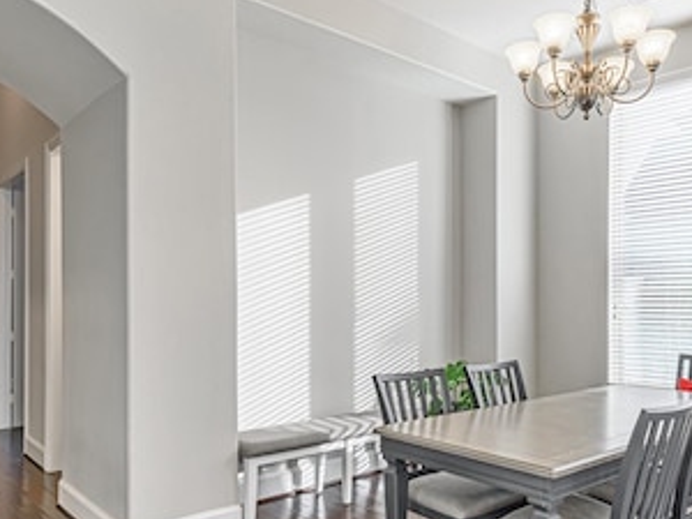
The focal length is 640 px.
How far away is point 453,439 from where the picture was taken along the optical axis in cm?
232

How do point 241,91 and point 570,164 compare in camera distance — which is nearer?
point 241,91

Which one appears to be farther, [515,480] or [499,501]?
[499,501]

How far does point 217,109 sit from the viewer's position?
11.6ft

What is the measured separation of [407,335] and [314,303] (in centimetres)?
91

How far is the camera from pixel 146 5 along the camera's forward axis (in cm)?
332

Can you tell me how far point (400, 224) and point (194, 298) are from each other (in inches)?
83.3

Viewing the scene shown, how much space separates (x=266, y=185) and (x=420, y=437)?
93.8 inches

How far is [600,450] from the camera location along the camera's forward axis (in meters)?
2.13

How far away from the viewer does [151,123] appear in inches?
129

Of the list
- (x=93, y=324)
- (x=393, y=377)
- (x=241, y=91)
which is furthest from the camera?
(x=241, y=91)

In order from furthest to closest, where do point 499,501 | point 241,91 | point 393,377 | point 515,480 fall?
point 241,91 > point 393,377 > point 499,501 > point 515,480

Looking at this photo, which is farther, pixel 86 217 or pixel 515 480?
pixel 86 217

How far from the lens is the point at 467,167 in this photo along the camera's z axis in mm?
5410

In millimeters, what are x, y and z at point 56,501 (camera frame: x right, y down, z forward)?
(-1794, 1524, 4011)

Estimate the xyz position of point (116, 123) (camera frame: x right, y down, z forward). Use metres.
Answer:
(-1.15, -0.68, 3.35)

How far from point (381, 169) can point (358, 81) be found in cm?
66

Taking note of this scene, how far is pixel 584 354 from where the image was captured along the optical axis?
197 inches

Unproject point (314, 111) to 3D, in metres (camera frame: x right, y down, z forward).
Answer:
(-0.20, -1.03, 4.59)

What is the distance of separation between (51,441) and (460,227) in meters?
3.54

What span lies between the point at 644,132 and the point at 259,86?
286 centimetres

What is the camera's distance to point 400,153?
507cm

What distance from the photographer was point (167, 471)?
3.21 meters
